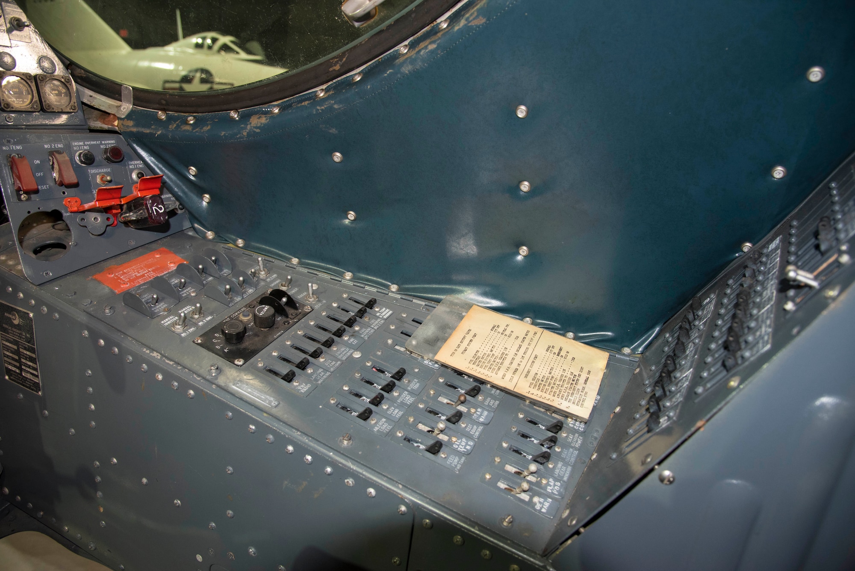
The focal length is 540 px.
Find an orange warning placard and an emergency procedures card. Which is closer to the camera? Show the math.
Orange warning placard: at (138, 270), depth ≈ 58.4 cm
Emergency procedures card: at (524, 360), depth ≈ 50.6 cm
Compare the depths: 50.6 < 58.4
Closer: emergency procedures card
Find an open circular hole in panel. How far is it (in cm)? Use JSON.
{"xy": [44, 236], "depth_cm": 57.9}
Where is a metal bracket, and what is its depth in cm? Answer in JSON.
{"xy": [108, 102], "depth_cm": 60.0}
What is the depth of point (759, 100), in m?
0.410
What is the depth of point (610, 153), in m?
0.457
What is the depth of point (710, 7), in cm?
39.3
